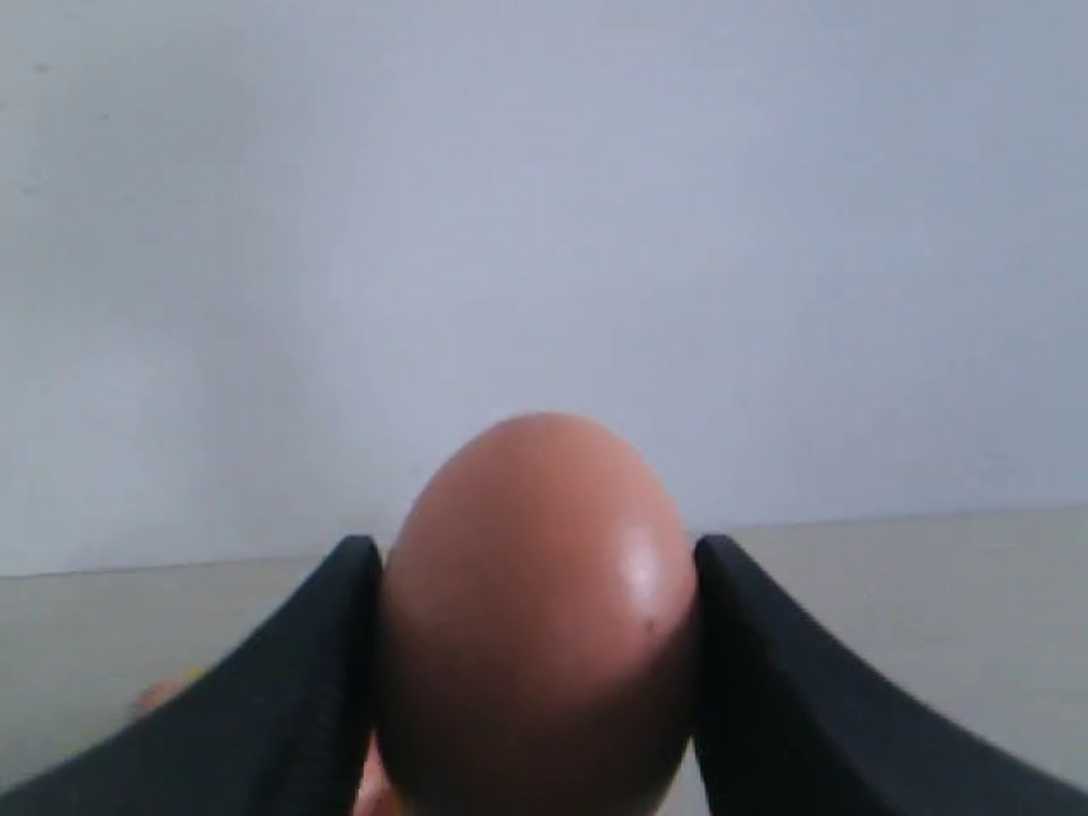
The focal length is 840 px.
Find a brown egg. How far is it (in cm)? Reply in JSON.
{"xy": [538, 607], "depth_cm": 9.1}
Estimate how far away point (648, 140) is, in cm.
49.1
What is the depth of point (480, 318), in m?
0.54
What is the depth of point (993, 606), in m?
0.55
